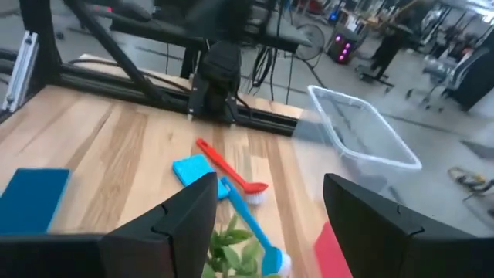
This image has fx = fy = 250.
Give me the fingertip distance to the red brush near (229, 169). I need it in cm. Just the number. 40.0
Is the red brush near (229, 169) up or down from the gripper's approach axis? down
